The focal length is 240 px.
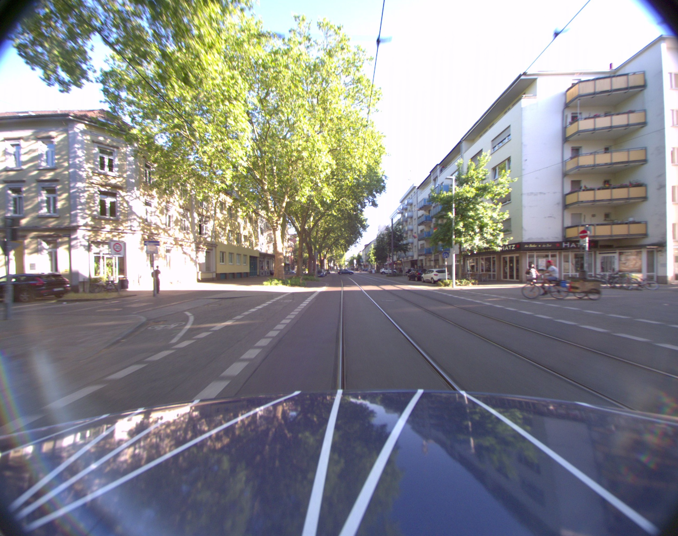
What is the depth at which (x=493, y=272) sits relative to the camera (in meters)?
23.8

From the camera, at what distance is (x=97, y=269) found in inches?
719

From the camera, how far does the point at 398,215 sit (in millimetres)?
64767

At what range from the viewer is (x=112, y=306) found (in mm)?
11728

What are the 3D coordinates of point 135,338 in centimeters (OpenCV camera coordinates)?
(-566, 186, 658)

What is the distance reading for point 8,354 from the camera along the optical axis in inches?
203

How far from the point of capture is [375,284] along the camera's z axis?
76.3ft

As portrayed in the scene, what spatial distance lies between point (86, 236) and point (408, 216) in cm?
4702

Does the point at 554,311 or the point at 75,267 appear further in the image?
the point at 75,267

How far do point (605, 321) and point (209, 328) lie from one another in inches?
457

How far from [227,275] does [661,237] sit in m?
43.0

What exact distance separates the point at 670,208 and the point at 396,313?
24122 mm

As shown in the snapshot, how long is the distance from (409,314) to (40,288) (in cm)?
2023

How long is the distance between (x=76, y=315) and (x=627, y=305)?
21828mm

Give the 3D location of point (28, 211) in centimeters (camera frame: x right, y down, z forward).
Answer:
(-2278, -434, 1736)

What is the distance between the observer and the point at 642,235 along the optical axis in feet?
58.2

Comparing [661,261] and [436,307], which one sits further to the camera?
[661,261]

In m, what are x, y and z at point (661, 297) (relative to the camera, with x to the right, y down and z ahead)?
(14.82, 1.23, 10.98)

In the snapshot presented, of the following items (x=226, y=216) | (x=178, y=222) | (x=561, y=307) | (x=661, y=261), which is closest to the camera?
(x=561, y=307)

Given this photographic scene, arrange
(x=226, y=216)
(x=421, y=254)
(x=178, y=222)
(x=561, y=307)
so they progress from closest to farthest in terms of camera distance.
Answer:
(x=561, y=307), (x=178, y=222), (x=226, y=216), (x=421, y=254)

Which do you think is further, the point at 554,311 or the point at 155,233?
the point at 155,233

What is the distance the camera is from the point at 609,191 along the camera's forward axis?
18.1 meters

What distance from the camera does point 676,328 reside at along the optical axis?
5938 millimetres
